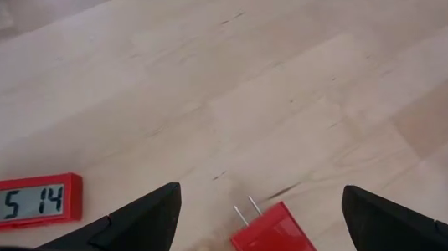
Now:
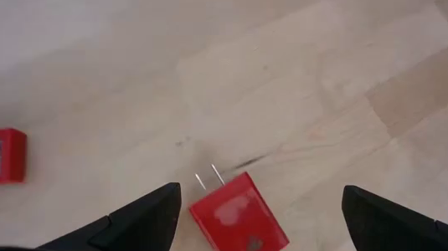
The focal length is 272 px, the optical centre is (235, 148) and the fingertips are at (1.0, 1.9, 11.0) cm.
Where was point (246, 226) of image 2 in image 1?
out of view
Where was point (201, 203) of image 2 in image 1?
[241, 233]
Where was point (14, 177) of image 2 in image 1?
[74, 216]
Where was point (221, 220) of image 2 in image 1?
[261, 248]
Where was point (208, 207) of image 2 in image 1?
[247, 237]
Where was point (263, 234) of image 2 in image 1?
out of view
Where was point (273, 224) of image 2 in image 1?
out of view
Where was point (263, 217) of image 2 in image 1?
[301, 244]
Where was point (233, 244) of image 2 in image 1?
out of view
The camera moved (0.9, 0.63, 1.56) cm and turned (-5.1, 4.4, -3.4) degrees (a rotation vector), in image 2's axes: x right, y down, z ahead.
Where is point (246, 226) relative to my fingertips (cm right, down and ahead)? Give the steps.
In image 1: out of view, so can't triangulate
Depth ≈ 17.3 cm
Right of the camera = (x - centre x) * depth / focal length = (246 - 235) * 17.3 / 272 = 0.7 cm
Down from the camera = (y - centre y) * depth / focal length = (226 - 148) * 17.3 / 272 = 5.0 cm
Offset = (right, down, depth) - fingertips = (0.7, 5.0, 17.3) - (1.0, 1.9, 11.0) = (-0.3, 3.1, 6.3) cm
Between the fingers? no
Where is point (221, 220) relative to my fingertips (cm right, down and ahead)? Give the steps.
In image 1: (261, 248)
Lens distortion: small
With the camera's turn undone = (261, 248) rotated by (5.1, -4.4, 3.4) degrees = (235, 222)
Shift in x = 235 - 221 = 14 px
Pixels from centre = 235 - 235 = 0 px
Depth = (focal length * move right - pixels from centre * move ahead) / shift = (272 * 0.9 - 0 * 1.56) / 14 = (244.8 - 0) / 14 = 244.8 / 14 = 17.5 cm
Right of the camera = (x - centre x) * depth / focal length = (221 - 235) * 17.5 / 272 = -0.9 cm
Down from the camera = (y - centre y) * depth / focal length = (220 - 148) * 17.5 / 272 = 4.6 cm
Offset = (right, down, depth) - fingertips = (-0.9, 4.6, 17.5) - (1.0, 1.9, 11.0) = (-1.9, 2.7, 6.5) cm
Between the fingers? no
